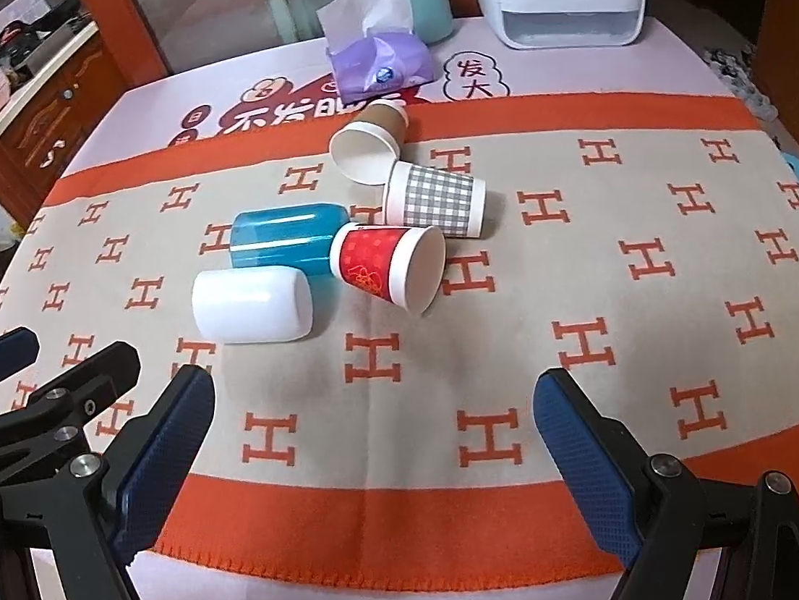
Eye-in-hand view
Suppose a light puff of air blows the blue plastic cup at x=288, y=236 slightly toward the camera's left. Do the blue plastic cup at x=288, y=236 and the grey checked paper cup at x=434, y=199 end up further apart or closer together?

further apart

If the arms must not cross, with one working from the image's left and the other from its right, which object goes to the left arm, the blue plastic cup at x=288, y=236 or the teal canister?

the blue plastic cup

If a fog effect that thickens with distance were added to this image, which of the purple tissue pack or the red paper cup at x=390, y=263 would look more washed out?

the purple tissue pack

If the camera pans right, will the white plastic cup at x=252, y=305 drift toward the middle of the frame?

no

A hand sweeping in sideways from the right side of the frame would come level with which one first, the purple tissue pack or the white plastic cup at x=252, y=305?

the purple tissue pack

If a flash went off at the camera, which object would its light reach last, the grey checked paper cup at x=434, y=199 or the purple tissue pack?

the purple tissue pack

